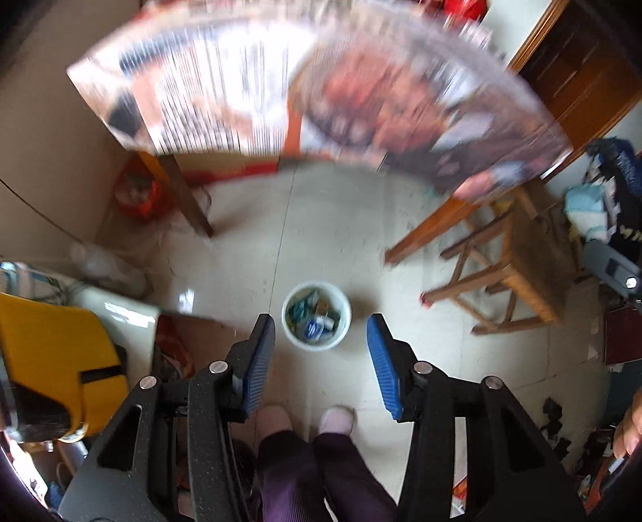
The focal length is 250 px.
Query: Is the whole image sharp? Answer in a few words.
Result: No, blurry towards the top
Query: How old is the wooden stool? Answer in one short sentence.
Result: I can't tell its age from the photo.
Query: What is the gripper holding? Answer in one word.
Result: Nothing
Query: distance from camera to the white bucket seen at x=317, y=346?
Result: About 63.7 cm
